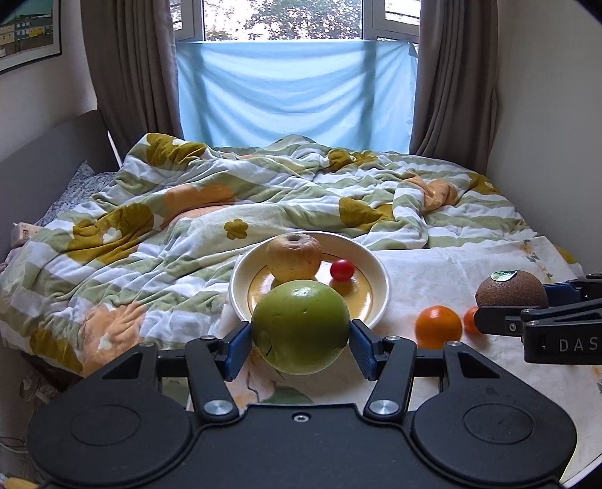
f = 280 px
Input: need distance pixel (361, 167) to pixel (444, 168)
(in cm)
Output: About 42.4cm.
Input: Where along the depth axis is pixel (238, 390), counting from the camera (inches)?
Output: About 10.3in from the camera.
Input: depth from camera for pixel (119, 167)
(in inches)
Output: Pixel (119, 167) sits about 49.8in away.
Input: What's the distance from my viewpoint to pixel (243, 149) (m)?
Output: About 1.264m from the camera.
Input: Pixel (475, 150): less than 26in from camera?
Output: no
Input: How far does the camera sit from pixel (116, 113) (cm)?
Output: Estimated at 108.2cm.
